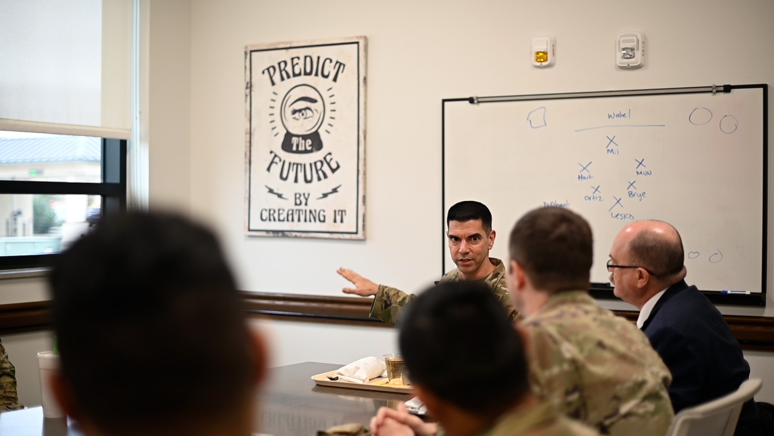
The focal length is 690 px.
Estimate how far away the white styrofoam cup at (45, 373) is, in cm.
198.8
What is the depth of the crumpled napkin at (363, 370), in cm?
256.4
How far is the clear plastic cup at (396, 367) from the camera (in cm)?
247.1
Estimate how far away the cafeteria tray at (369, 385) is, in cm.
247.7
